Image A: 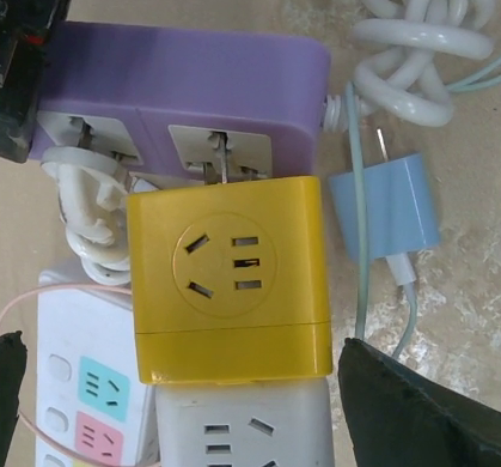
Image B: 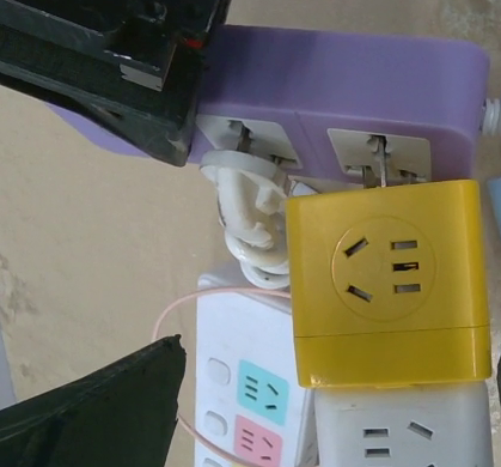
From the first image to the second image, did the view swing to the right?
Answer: no
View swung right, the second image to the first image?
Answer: yes
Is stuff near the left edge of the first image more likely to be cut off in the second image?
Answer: no
